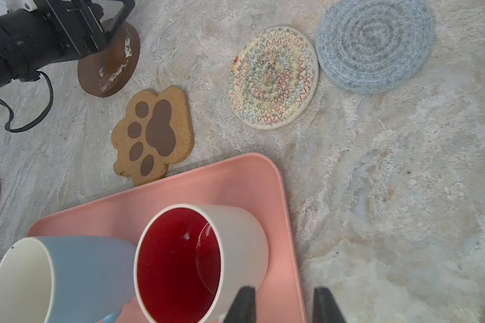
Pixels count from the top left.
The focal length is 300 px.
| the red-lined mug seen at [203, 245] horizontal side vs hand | Left. |
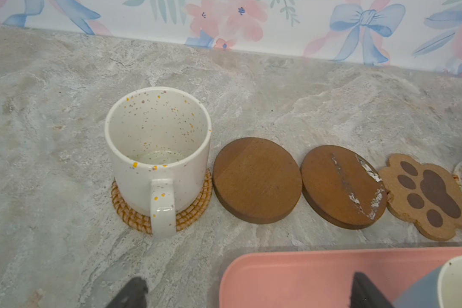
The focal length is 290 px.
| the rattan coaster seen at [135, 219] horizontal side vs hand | Left. |
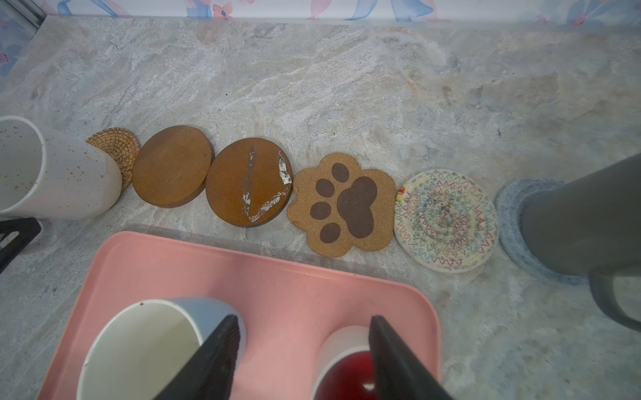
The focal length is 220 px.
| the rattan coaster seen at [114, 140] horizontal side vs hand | Left. |
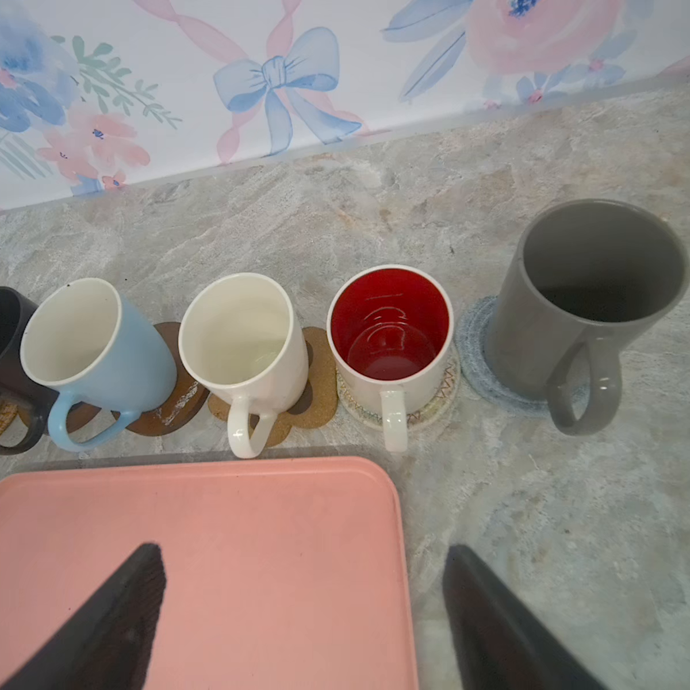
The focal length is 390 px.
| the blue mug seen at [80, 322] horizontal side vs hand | Left. |
